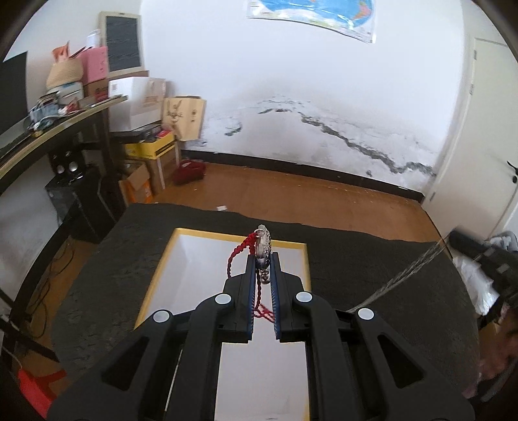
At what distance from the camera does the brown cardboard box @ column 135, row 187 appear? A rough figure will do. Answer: ~100 centimeters.
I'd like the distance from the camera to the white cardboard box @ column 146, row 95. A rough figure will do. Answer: ~96 centimeters.
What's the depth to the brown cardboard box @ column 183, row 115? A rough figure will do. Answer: ~129 centimeters.
